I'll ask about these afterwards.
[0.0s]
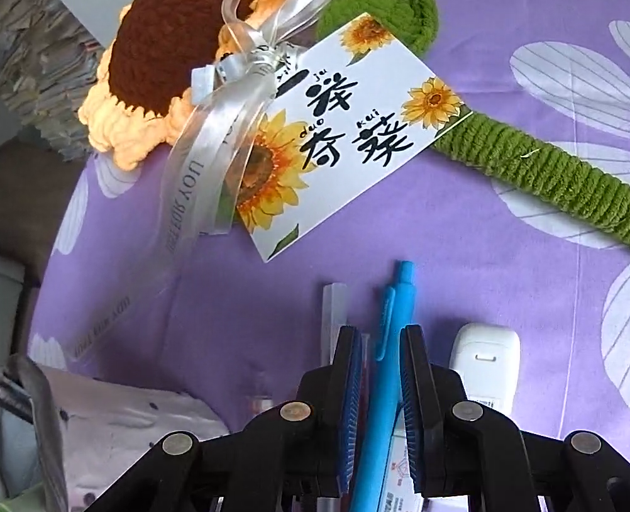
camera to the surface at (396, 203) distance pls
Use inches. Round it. Roughly 7 inches
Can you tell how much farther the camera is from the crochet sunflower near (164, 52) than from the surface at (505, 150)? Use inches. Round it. Roughly 3 inches
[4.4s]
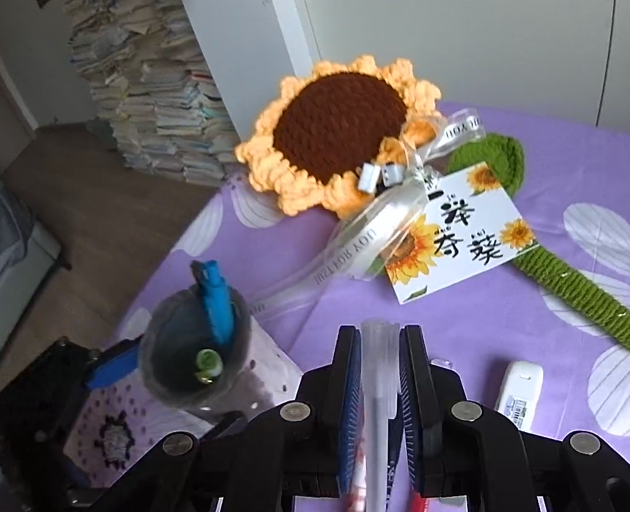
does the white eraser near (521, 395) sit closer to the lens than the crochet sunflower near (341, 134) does Yes
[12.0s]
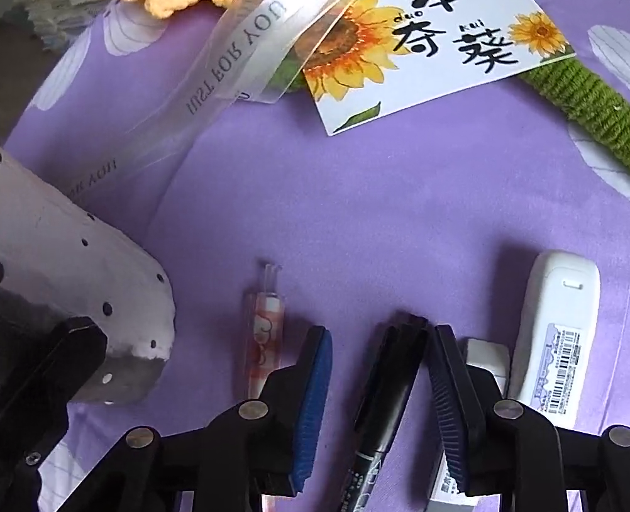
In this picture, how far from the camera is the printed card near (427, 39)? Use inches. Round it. Roughly 5 inches
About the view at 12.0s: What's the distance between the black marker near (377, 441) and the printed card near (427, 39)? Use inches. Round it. Roughly 6 inches
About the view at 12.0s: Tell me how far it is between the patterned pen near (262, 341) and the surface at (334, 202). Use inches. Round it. Roughly 2 inches
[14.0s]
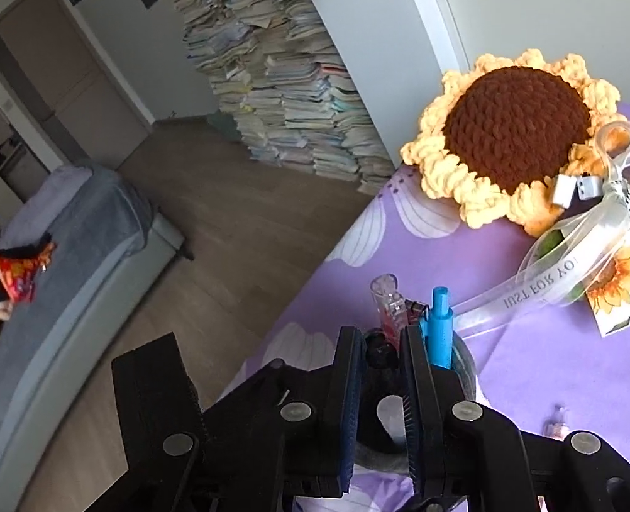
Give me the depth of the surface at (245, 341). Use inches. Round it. Roughly 44 inches
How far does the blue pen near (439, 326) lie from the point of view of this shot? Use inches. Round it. Roughly 6 inches
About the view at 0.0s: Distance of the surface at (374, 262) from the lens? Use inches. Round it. Roughly 7 inches
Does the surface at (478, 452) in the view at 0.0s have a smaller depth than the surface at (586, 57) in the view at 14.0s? Yes
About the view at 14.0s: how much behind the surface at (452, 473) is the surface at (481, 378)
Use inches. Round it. Roughly 6 inches
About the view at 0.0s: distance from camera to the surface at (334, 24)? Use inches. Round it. Roughly 7 inches
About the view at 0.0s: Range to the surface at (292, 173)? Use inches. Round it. Roughly 7 inches
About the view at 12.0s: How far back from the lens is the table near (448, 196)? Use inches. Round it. Roughly 5 inches
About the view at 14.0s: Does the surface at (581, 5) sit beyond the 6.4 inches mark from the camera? Yes
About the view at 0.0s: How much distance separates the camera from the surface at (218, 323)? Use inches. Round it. Roughly 8 inches
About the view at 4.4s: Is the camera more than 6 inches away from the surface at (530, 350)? Yes
